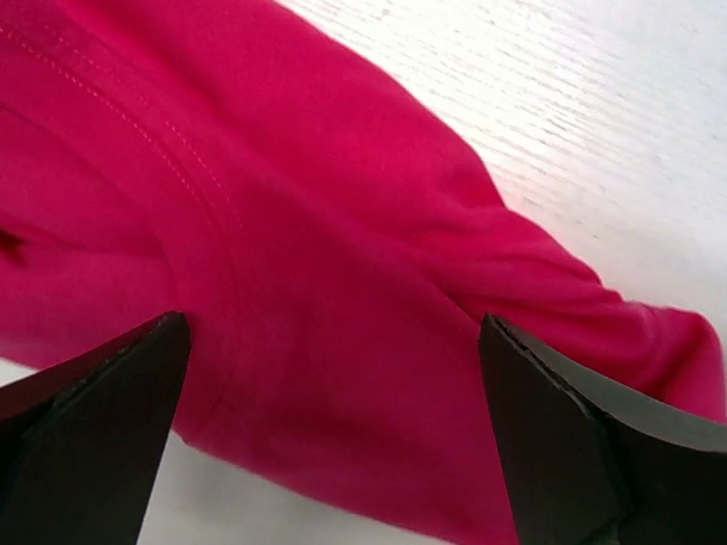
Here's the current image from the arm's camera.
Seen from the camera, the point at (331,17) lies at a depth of 176 mm.
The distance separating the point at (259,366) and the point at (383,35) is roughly 112 mm.
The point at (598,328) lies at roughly 175 mm from the camera.
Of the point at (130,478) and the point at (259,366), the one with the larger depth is the point at (259,366).
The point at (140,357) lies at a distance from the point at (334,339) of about 64 mm.
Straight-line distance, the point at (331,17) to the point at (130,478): 145 mm.
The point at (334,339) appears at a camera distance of 168 mm.
